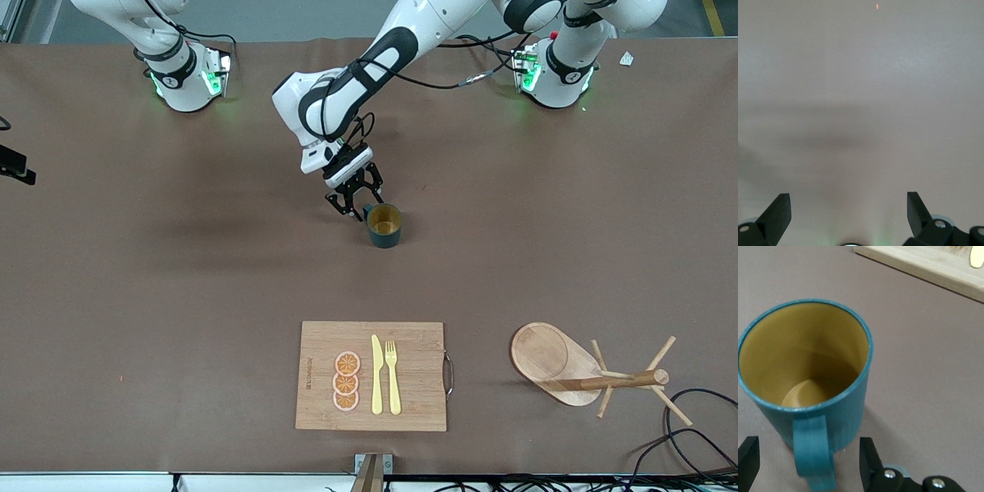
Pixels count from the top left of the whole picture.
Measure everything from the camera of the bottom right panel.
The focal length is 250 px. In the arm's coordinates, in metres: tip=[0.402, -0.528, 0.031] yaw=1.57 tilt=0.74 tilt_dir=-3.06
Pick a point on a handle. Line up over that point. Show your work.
Handle: pixel (808, 458)
Going straight down, the gripper lands at: (808, 457)
Offset right in the picture ≈ 0.006 m
Offset up in the picture ≈ -0.012 m
Picture right, in the arm's axes = (cos(yaw), sin(yaw)) = (cos(1.57), sin(1.57)) = (0.001, 1.000)
Picture up, in the arm's axes = (-sin(yaw), cos(yaw)) = (-1.000, 0.001)
Move = offset right × picture right + offset up × picture up = 0.006 × (0.001, 1.000) + (-0.012) × (-1.000, 0.001) = (0.012, 0.006) m
New position = tip + move = (0.402, -0.528) + (0.012, 0.006) = (0.414, -0.522) m
Distance to move = √(0.012² + 0.006²) = 0.013 m
Lined up before moving (within 0.02 m)? 0.013 < 0.02, so yes
